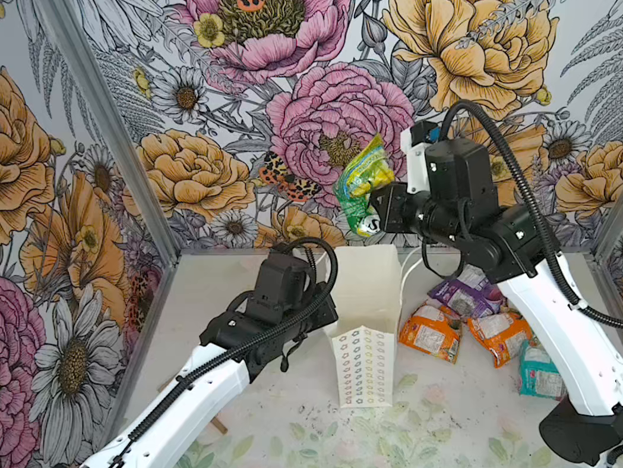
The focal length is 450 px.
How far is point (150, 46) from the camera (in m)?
0.867
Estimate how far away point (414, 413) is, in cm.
93.9
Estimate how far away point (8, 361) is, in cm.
70.9
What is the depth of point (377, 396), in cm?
92.8
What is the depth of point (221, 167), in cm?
107.6
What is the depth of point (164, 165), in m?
1.068
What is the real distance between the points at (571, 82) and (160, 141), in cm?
89.8
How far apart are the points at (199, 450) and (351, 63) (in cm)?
82.5
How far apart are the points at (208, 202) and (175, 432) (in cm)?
82.1
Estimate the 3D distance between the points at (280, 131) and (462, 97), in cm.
40.1
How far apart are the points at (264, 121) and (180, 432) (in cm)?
73.6
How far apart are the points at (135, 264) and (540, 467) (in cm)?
101.1
